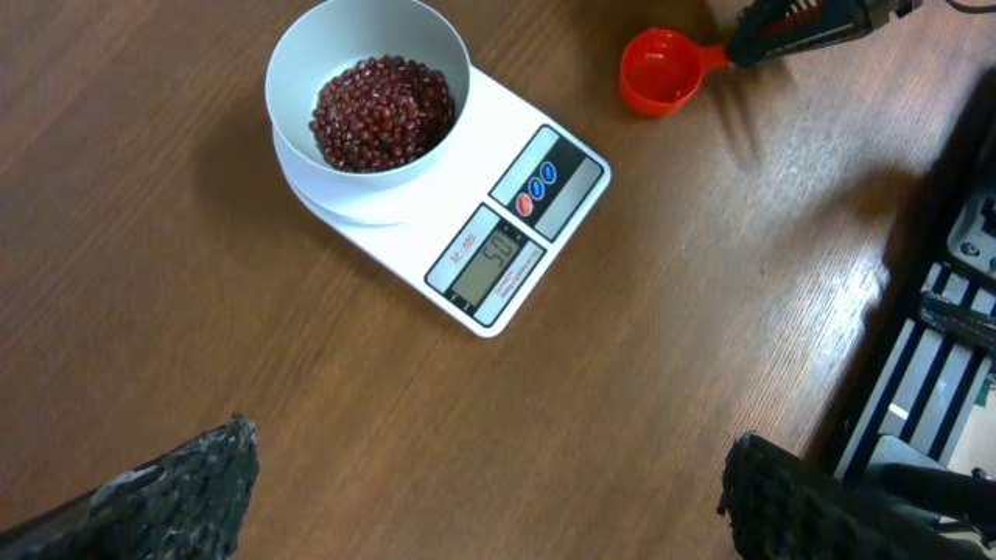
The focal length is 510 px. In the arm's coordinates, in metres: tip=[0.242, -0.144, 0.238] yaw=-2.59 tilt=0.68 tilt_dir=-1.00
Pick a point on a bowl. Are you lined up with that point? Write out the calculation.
Bowl: pixel (347, 31)
Spot straight below the gripper: (501, 413)
Gap right in the picture ≈ -0.102 m
Gap up in the picture ≈ 0.237 m
Picture right, in the arm's axes = (cos(yaw), sin(yaw)) = (cos(-2.59), sin(-2.59)) = (-0.852, -0.524)
Picture up, in the arm's axes = (-sin(yaw), cos(yaw)) = (0.524, -0.852)
Move = gap right × picture right + gap up × picture up = -0.102 × (-0.852, -0.524) + 0.237 × (0.524, -0.852) = (0.211, -0.148) m
New position = tip + move = (0.242, -0.144) + (0.211, -0.148) = (0.453, -0.292) m
Length of the move = √(0.211² + (-0.148)²) = 0.258 m
Lined up (within 0.02 m)? 0.258 ≥ 0.02, so no
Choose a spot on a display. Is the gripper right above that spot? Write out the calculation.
Display: pixel (495, 255)
Spot straight below the gripper: (501, 413)
Gap right in the picture ≈ -0.005 m
Gap up in the picture ≈ 0.104 m
Picture right, in the arm's axes = (cos(yaw), sin(yaw)) = (cos(-2.59), sin(-2.59)) = (-0.852, -0.524)
Picture up, in the arm's axes = (-sin(yaw), cos(yaw)) = (0.524, -0.852)
Move = gap right × picture right + gap up × picture up = -0.005 × (-0.852, -0.524) + 0.104 × (0.524, -0.852) = (0.059, -0.086) m
New position = tip + move = (0.242, -0.144) + (0.059, -0.086) = (0.301, -0.230) m
Length of the move = √(0.059² + (-0.086)²) = 0.104 m
Lined up (within 0.02 m)? 0.104 ≥ 0.02, so no
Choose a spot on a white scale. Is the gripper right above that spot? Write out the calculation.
White scale: pixel (464, 231)
Spot straight below the gripper: (501, 413)
Gap right in the picture ≈ -0.026 m
Gap up in the picture ≈ 0.119 m
Picture right, in the arm's axes = (cos(yaw), sin(yaw)) = (cos(-2.59), sin(-2.59)) = (-0.852, -0.524)
Picture up, in the arm's axes = (-sin(yaw), cos(yaw)) = (0.524, -0.852)
Move = gap right × picture right + gap up × picture up = -0.026 × (-0.852, -0.524) + 0.119 × (0.524, -0.852) = (0.085, -0.088) m
New position = tip + move = (0.242, -0.144) + (0.085, -0.088) = (0.327, -0.232) m
Length of the move = √(0.085² + (-0.088)²) = 0.122 m
Lined up (within 0.02 m)? 0.122 ≥ 0.02, so no
